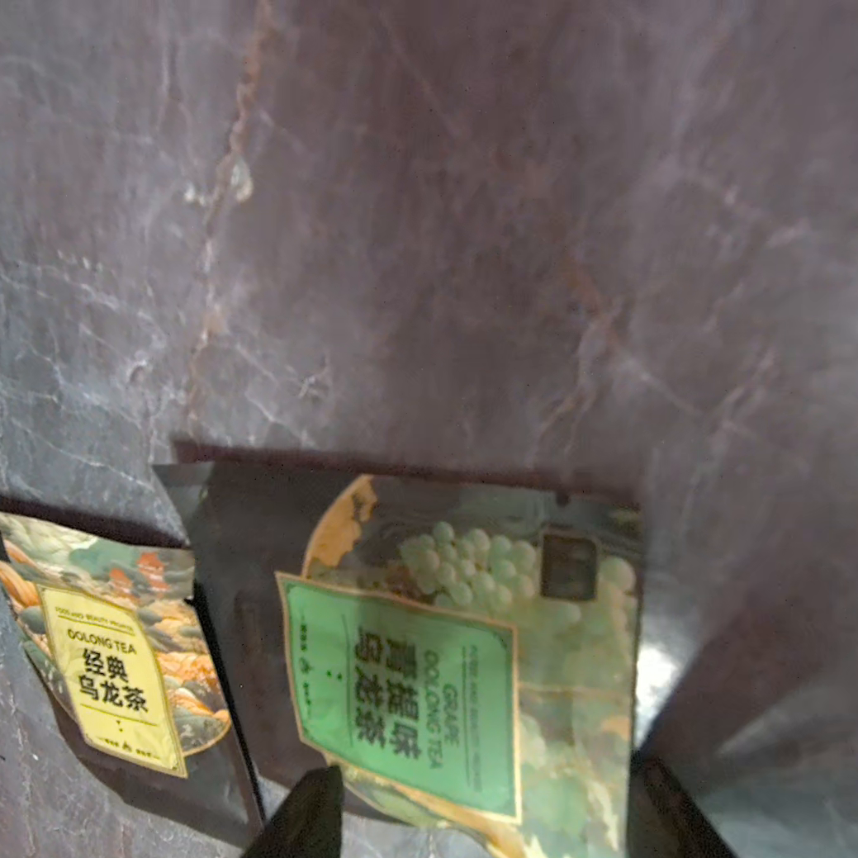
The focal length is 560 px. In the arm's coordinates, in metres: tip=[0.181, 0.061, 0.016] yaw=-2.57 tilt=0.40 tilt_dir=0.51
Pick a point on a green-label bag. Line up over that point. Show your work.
Green-label bag: pixel (421, 670)
Going straight down, the gripper lands at: (490, 776)
Gap right in the picture ≈ -0.015 m
Gap up in the picture ≈ 0.016 m
Picture right, in the arm's axes = (cos(yaw), sin(yaw)) = (cos(-2.57), sin(-2.57)) = (-0.841, -0.541)
Picture up, in the arm's axes = (-sin(yaw), cos(yaw)) = (0.541, -0.841)
Move = gap right × picture right + gap up × picture up = -0.015 × (-0.841, -0.541) + 0.016 × (0.541, -0.841) = (0.021, -0.005) m
New position = tip + move = (0.181, 0.061) + (0.021, -0.005) = (0.202, 0.056) m
Distance to move = √(0.021² + (-0.005)²) = 0.022 m
Already lined up (within 0.02 m)? 0.022 ≥ 0.02, so no
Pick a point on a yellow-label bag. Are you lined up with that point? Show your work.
Yellow-label bag: pixel (111, 662)
Going straight down, the gripper lands at: (490, 776)
Gap right in the picture ≈ -0.105 m
Gap up in the picture ≈ -0.013 m (measured parallel to the ground, though from here the point appears above the landing spot)
Picture right, in the arm's axes = (cos(yaw), sin(yaw)) = (cos(-2.57), sin(-2.57)) = (-0.841, -0.541)
Picture up, in the arm's axes = (-sin(yaw), cos(yaw)) = (0.541, -0.841)
Move = gap right × picture right + gap up × picture up = -0.105 × (-0.841, -0.541) + (-0.013) × (0.541, -0.841) = (0.081, 0.068) m
New position = tip + move = (0.181, 0.061) + (0.081, 0.068) = (0.262, 0.129) m
Distance to move = √(0.081² + 0.068²) = 0.106 m
Lined up (within 0.02 m)? 0.106 ≥ 0.02, so no
